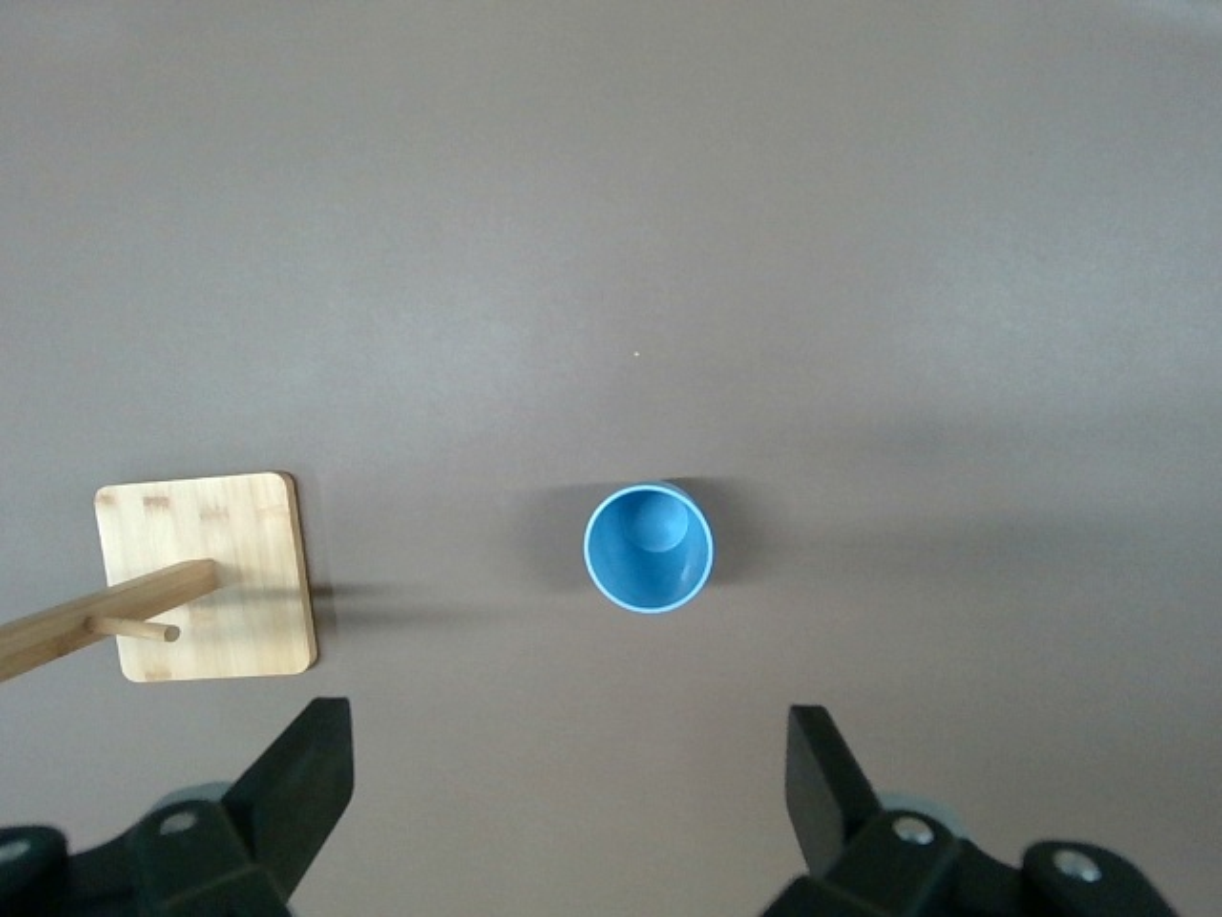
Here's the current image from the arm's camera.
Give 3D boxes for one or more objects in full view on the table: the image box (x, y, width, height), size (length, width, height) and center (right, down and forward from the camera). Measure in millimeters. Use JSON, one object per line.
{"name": "blue cup", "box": [584, 483, 130, 130], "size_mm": [82, 71, 82], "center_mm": [28, 58, 513]}

